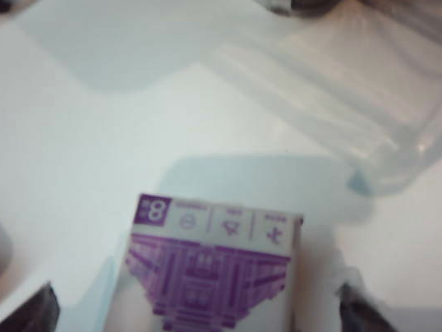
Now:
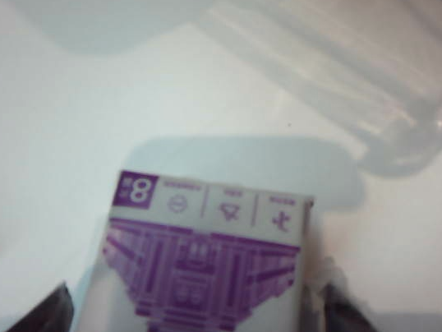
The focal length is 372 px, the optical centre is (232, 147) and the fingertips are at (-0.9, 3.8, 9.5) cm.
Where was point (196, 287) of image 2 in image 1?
[203, 291]
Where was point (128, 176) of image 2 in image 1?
[146, 198]
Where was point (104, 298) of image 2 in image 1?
[127, 300]
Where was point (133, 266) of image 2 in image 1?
[151, 274]
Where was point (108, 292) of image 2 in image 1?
[130, 295]
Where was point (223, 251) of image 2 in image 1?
[225, 261]
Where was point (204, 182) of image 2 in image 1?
[210, 203]
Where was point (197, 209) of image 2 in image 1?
[203, 225]
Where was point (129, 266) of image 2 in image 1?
[147, 274]
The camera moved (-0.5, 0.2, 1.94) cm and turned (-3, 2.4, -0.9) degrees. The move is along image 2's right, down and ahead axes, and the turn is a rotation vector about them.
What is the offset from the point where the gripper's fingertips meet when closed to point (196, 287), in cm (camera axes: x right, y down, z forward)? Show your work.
In image 1: (203, 291)
Lens distortion: small
Corrected for the turn = (203, 291) rotated by (3, -2.4, 0.9) degrees = (186, 269)
Parallax in y = 269 - 287 = -18 px
Pixels from centre = 269 - 147 = 122 px
Depth = (focal length · move down - pixels from centre · move ahead) / parallax = (372 · 0.2 - 122 · 1.94) / (-18) = (74.4 - 236.68) / (-18) = -162.28 / (-18) = 9.0 cm
Right of the camera = (x - centre x) · depth / focal length = (196 - 232) · 9.0 / 372 = -0.9 cm
Down from the camera = (y - centre y) · depth / focal length = (287 - 147) · 9.0 / 372 = 3.4 cm
Offset = (right, down, depth) - fingertips = (-0.9, 3.4, 9.0) - (-0.9, 3.8, 9.5) = (0.0, -0.4, -0.5) cm
Is that point where the fingertips would close? yes
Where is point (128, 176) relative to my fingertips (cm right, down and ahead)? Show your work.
In image 1: (146, 198)
Lens distortion: small
Corrected for the turn = (146, 198) rotated by (3, -2.4, 0.9) degrees = (129, 177)
Parallax in x = 129 - 128 = 1 px, too small to triangulate
Depth by eye ≈ 10.2 cm
Right of the camera = (x - centre x) · depth / focal length = (128 - 232) · 10.2 / 372 = -2.9 cm
Down from the camera = (y - centre y) · depth / focal length = (176 - 147) · 10.2 / 372 = 0.8 cm
Offset = (right, down, depth) - fingertips = (-2.9, 0.8, 10.2) - (-0.9, 3.8, 9.5) = (-2.0, -3.0, 0.7) cm
Is that point where the fingertips would close? no
